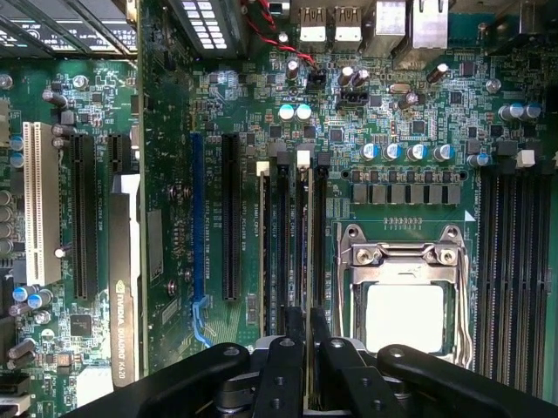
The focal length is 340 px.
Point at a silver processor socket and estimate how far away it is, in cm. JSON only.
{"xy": [405, 313], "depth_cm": 18.8}
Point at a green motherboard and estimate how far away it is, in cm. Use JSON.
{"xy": [402, 112], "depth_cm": 19.0}
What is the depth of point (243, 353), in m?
0.101
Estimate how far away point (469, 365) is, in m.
0.194
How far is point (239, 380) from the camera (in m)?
0.095
